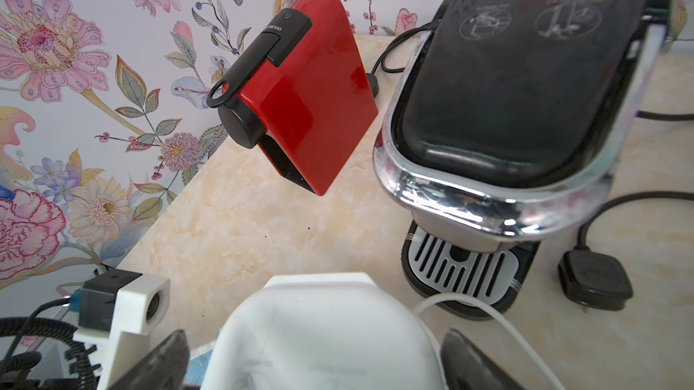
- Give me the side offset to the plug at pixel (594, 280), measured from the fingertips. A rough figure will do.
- 241 mm to the right
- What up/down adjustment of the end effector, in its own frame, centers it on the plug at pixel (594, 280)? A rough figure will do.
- 69 mm down
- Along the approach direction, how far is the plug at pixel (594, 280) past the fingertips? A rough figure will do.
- ~111 mm
